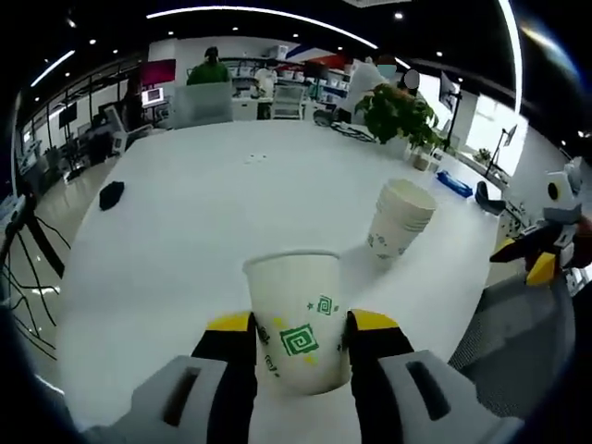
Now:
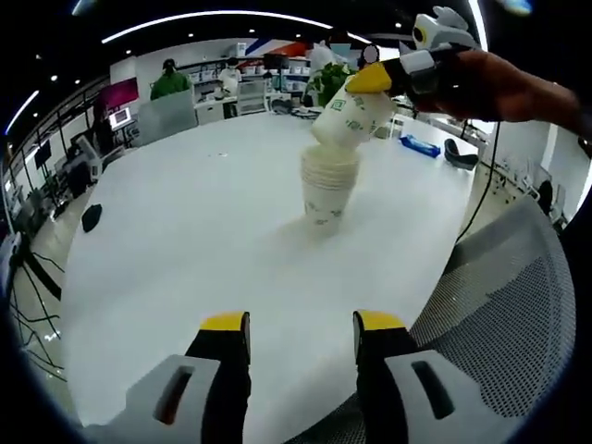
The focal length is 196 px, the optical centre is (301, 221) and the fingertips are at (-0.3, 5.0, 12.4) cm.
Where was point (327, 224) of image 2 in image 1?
[389, 259]
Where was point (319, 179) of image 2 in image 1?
[399, 217]
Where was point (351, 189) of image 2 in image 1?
[421, 231]
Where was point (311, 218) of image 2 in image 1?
[376, 251]
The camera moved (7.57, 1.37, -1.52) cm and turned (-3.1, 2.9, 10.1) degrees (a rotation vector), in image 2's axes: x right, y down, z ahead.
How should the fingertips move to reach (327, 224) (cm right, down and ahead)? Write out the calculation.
Match in image 1: (389, 259)
Lens distortion: too large to triangulate
Estimated depth ≈ 26.9 cm
Right of the camera = (x − centre x) × depth / focal length = (327 − 301) × 26.9 / 196 = 3.6 cm
Down from the camera = (y − centre y) × depth / focal length = (224 − 221) × 26.9 / 196 = 0.4 cm
Offset = (right, down, depth) − fingertips = (3.6, 0.4, 26.9) − (-0.3, 5.0, 12.4) = (3.9, -4.6, 14.5) cm
Between the fingers? no
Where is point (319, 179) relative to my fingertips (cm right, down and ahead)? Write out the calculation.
Match in image 1: (399, 217)
Lens distortion: too large to triangulate
Estimated depth ≈ 21.9 cm
Right of the camera = (x − centre x) × depth / focal length = (319 − 301) × 21.9 / 196 = 2.0 cm
Down from the camera = (y − centre y) × depth / focal length = (179 − 221) × 21.9 / 196 = -4.7 cm
Offset = (right, down, depth) − fingertips = (2.0, -4.7, 21.9) − (-0.3, 5.0, 12.4) = (2.3, -9.7, 9.5) cm
Between the fingers? no
